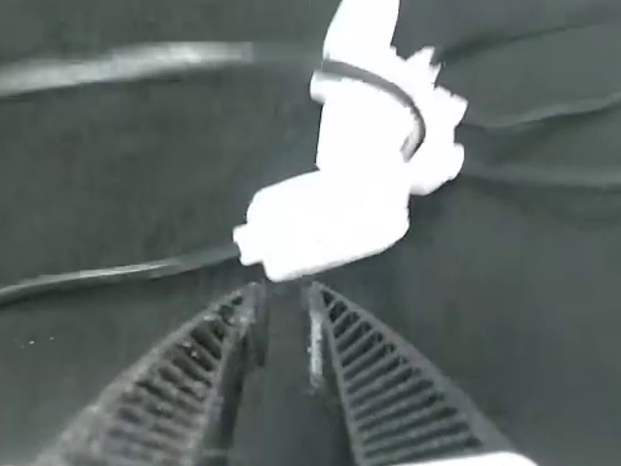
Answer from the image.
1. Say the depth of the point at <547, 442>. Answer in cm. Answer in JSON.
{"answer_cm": 21.0}
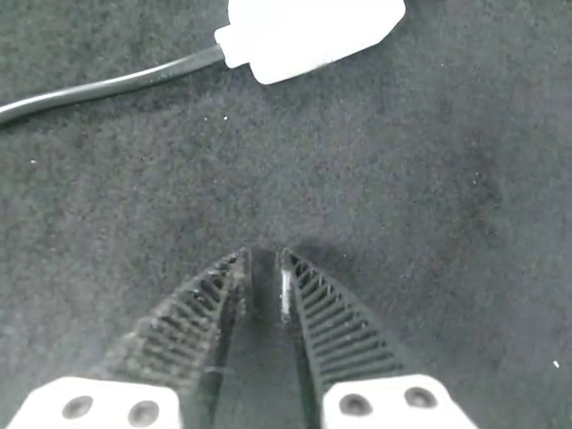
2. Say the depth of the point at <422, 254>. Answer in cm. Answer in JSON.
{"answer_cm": 14.6}
